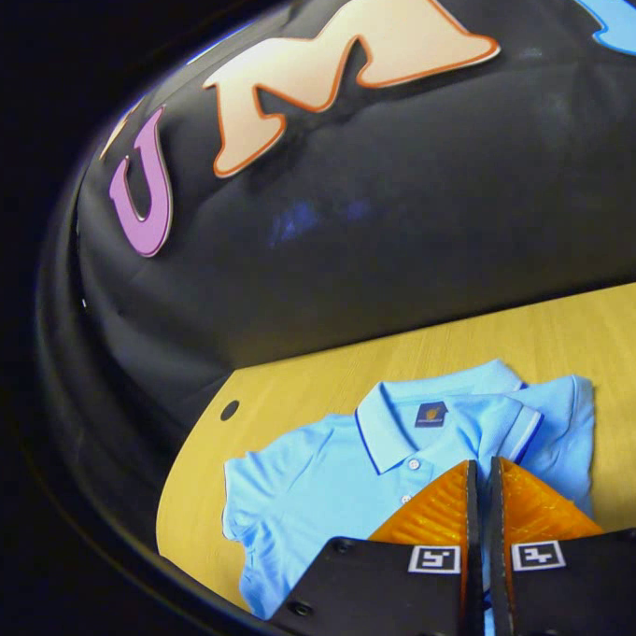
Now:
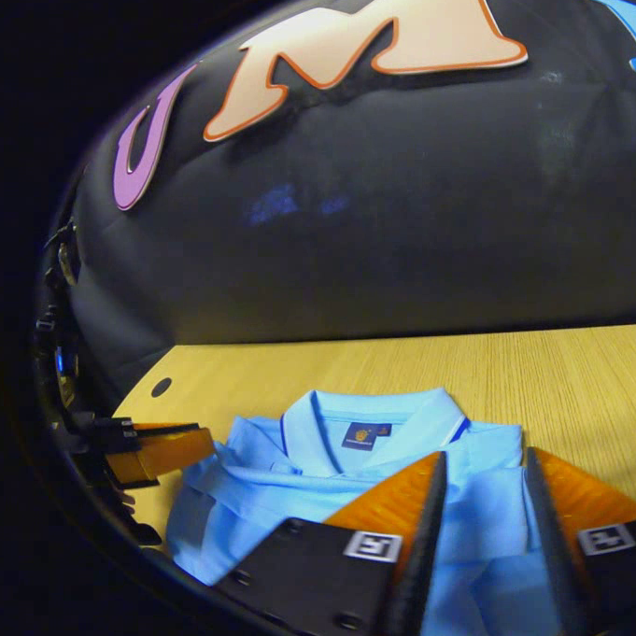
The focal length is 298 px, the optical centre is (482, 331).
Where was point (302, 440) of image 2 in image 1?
[378, 428]
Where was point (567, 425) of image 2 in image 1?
[614, 379]
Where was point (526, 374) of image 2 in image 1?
[572, 337]
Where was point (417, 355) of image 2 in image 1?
[470, 335]
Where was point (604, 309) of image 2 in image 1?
[634, 267]
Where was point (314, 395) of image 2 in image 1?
[382, 386]
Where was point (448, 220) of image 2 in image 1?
[471, 209]
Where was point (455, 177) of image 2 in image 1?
[467, 169]
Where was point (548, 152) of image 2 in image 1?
[545, 131]
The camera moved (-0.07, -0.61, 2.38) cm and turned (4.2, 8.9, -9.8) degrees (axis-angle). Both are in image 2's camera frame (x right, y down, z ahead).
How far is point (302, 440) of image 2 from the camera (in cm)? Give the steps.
Match in image 1: (378, 428)
Lens distortion: too large to triangulate
Estimated depth ≈ 19.4 cm
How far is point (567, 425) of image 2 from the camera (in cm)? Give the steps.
Match in image 1: (614, 379)
Lens distortion: too large to triangulate
Estimated depth ≈ 21.4 cm
